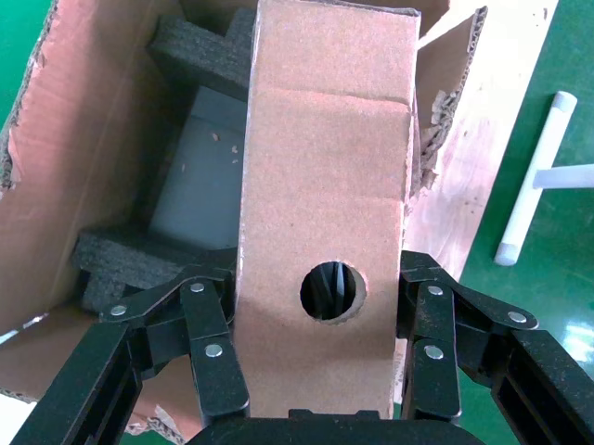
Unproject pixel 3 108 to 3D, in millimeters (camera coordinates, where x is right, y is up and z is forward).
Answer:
(-352, 136, 476)

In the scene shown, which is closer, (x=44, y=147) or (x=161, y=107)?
(x=44, y=147)

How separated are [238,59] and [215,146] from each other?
131mm

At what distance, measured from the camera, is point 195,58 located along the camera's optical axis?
0.431 meters

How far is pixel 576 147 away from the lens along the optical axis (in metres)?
1.167

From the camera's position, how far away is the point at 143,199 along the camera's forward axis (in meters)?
0.548

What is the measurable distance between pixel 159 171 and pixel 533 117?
1.063 m

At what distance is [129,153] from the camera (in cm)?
48.9

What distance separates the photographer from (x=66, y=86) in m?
0.321

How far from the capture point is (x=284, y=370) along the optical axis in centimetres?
12.4

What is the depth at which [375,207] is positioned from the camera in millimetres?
124

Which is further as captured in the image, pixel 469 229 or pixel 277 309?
pixel 469 229

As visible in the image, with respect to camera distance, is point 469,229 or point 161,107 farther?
point 469,229

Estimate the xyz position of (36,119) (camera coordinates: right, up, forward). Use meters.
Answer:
(-0.194, 0.077, 0.297)

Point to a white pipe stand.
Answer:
(535, 176)

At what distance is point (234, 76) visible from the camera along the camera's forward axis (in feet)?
1.445

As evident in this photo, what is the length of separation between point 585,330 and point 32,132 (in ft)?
5.291

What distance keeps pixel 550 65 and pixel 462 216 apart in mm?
470
